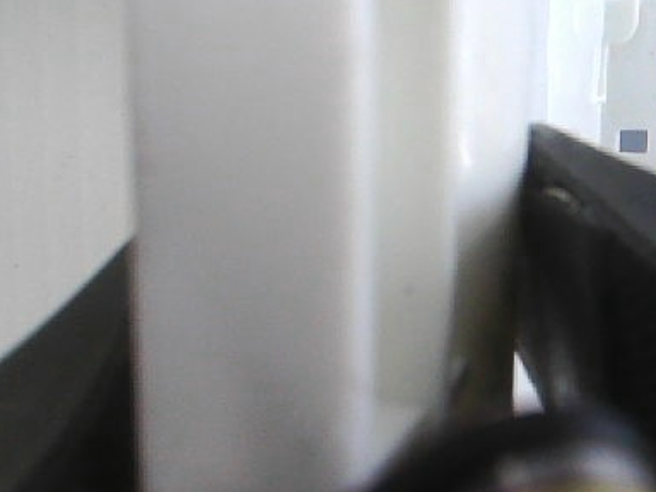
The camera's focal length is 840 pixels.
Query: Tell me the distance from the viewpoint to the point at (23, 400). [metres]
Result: 0.073 metres
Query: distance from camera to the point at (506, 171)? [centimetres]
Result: 11.0 centimetres
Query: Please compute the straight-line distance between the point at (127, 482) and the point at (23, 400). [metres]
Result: 0.011 metres
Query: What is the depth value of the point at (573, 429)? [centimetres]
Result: 5.9 centimetres
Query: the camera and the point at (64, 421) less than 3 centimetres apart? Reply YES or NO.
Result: NO
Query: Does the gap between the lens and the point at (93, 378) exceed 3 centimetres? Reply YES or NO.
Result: YES
